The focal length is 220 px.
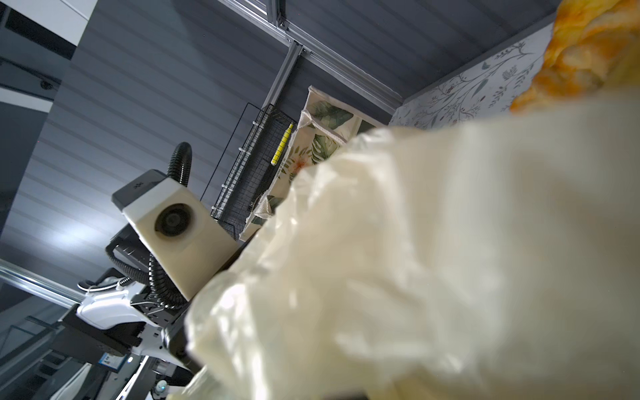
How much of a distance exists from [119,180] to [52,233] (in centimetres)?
26.4

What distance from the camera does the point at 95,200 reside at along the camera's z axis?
70.8 cm

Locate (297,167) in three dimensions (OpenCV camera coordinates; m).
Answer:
(-0.019, -0.042, 0.375)

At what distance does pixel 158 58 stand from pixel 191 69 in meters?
0.101

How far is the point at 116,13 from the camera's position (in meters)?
0.665

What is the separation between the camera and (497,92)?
33.5 cm

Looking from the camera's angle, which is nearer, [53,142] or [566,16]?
[566,16]

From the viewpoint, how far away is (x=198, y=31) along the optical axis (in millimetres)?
690

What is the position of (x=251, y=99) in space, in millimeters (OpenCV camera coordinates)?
(-185, -287, 723)

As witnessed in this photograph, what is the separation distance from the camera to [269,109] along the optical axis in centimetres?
71.5

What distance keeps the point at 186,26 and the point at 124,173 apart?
1.542 feet

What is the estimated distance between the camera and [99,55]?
2.201ft

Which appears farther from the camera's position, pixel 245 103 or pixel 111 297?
pixel 245 103

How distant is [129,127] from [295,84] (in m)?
0.536

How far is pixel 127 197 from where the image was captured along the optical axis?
0.124m

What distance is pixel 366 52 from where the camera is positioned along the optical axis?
2.071 feet

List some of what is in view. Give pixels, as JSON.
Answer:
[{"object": "thin pale-yellow plastic bag", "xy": [450, 260]}]

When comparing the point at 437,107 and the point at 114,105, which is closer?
the point at 437,107
